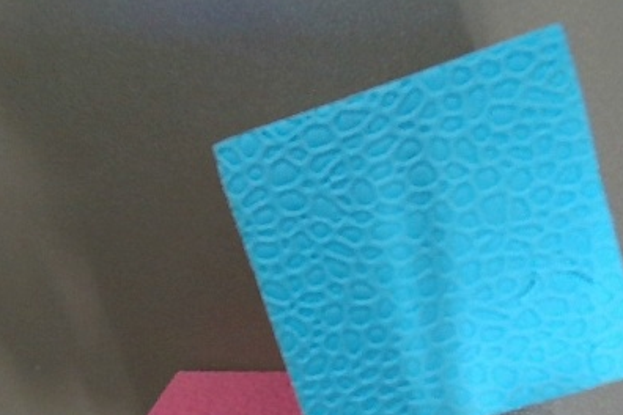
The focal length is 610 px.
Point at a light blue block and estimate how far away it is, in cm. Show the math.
Position in the image: (423, 219)
Endpoints: (268, 308), (605, 196)
Apparent size = √((605 − 268)² + (308 − 196)²) = 355 px
True size ≈ 5.7 cm
Distance from the camera = focal length × true size ÷ apparent size = 610 × 5.7 ÷ 355 = 9.8 cm
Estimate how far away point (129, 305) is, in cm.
16.7
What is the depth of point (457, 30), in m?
0.149
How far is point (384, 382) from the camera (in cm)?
10.3
